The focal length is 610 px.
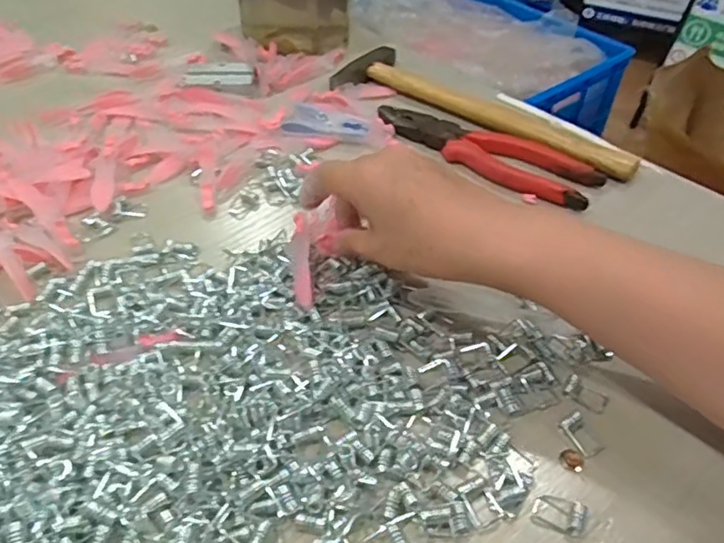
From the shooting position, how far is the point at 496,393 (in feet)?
1.053

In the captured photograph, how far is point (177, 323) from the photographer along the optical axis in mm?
355

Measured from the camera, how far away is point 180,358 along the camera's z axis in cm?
33.7

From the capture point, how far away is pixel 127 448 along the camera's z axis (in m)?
0.297

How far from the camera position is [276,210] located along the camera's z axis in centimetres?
43.8

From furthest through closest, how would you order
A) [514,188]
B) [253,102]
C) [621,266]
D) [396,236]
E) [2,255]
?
[253,102]
[514,188]
[2,255]
[396,236]
[621,266]

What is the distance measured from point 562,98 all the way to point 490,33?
28.7 cm

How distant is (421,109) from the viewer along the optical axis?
0.528m

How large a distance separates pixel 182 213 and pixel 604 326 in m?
0.297

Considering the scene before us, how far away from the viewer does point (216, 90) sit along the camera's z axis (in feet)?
1.790

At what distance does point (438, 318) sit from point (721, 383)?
15.1 cm

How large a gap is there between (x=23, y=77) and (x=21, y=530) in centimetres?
46.3

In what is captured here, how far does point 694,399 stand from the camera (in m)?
0.280

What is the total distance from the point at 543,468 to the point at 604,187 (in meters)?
0.240

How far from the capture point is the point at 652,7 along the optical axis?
211.9cm

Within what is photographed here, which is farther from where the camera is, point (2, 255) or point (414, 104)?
point (414, 104)

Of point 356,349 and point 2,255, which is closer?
point 356,349

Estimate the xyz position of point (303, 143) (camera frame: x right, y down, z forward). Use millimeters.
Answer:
(-47, -103, 489)

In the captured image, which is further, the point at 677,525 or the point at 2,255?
the point at 2,255

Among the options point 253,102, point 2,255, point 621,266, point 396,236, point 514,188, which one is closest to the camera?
point 621,266

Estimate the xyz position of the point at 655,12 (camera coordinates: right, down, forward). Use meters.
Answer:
(1.018, -0.901, 2.119)

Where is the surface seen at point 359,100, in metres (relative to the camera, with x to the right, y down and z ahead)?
(-0.002, -0.149, 0.533)

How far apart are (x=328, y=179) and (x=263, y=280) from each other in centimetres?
8.2
